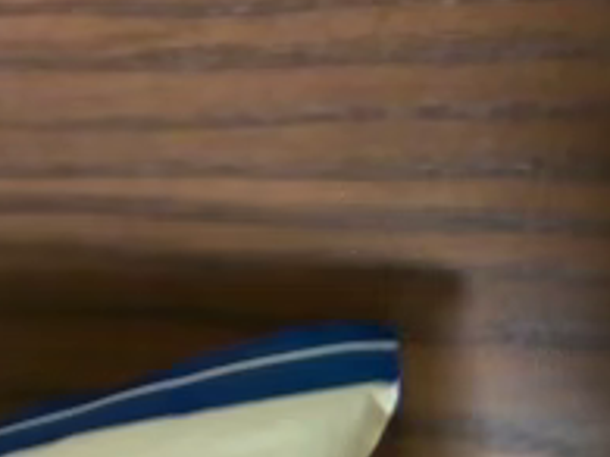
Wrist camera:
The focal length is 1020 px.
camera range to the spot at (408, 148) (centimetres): 12.6
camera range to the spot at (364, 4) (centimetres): 12.8
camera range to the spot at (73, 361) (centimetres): 14.9
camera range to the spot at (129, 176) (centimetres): 14.3
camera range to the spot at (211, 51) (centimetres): 13.7
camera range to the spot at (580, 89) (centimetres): 11.6
